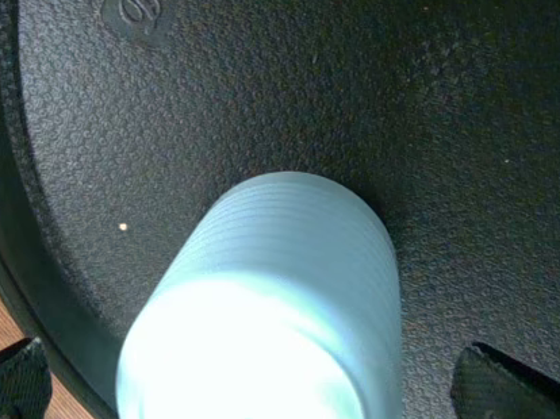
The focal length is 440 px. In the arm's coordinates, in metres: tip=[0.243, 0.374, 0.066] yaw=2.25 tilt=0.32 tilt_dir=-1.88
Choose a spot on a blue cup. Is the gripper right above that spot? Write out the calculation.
Blue cup: pixel (269, 326)
Spot straight below the gripper: (250, 363)
Gap right in the picture: about 0.006 m
Gap up in the picture: about 0.016 m
Picture right, in the arm's axes = (cos(yaw), sin(yaw)) = (cos(2.25), sin(2.25)) = (-0.628, 0.778)
Picture up, in the arm's axes = (-sin(yaw), cos(yaw)) = (-0.778, -0.628)
Move = gap right * picture right + gap up * picture up = 0.006 * (-0.628, 0.778) + 0.016 * (-0.778, -0.628) = (-0.016, -0.005) m
Goal = tip + move = (0.243, 0.374) + (-0.016, -0.005) = (0.227, 0.369) m
Length of the move = sqrt((-0.016)^2 + (-0.005)^2) = 0.017 m
Lined up (within 0.02 m)? 0.017 < 0.02, so yes
